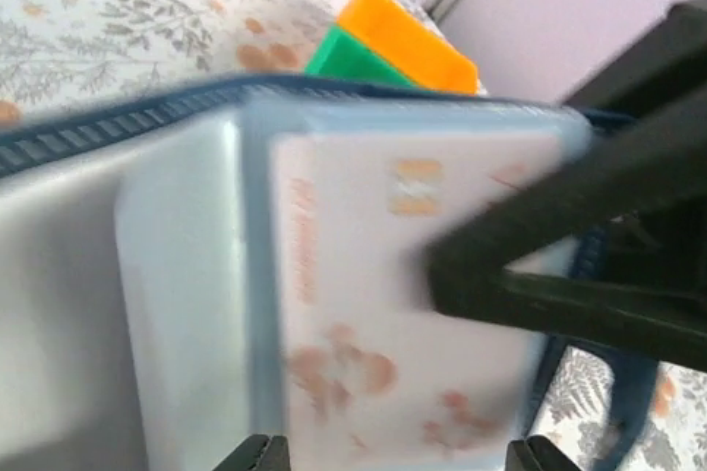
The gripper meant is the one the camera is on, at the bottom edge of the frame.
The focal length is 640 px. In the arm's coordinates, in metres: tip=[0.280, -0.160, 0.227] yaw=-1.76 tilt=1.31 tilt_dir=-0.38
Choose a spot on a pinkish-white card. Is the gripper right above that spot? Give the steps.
Pinkish-white card: pixel (410, 378)
Going straight down, the gripper lands: below the picture
Offset right in the picture ~ 0.020 m
Offset up in the picture ~ 0.038 m
Picture right, in the arm's axes = (cos(yaw), sin(yaw)) = (cos(-1.76), sin(-1.76)) = (-0.188, -0.982)
Picture up, in the arm's axes = (-sin(yaw), cos(yaw)) = (0.982, -0.188)
Move = offset right * picture right + offset up * picture up = 0.020 * (-0.188, -0.982) + 0.038 * (0.982, -0.188) = (0.034, -0.027) m
New position = tip + move = (0.280, -0.160) + (0.034, -0.027) = (0.314, -0.187) m
Distance to move = sqrt(0.034**2 + (-0.027)**2) = 0.043 m
Lined up (within 0.02 m)? 0.043 >= 0.02, so no
